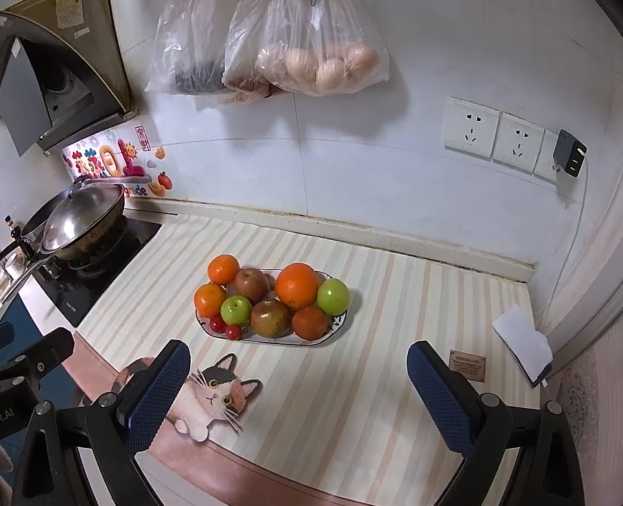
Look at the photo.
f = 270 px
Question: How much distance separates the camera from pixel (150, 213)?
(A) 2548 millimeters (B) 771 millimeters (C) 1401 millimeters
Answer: (B) 771 millimeters

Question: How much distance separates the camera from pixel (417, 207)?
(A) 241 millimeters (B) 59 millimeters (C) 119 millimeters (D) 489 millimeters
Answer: (D) 489 millimeters

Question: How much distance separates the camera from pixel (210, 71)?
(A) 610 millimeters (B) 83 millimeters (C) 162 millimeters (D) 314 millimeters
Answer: (D) 314 millimeters

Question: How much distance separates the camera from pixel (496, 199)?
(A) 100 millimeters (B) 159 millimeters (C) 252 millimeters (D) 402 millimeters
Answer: (D) 402 millimeters

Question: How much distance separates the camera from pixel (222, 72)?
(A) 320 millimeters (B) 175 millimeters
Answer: (A) 320 millimeters

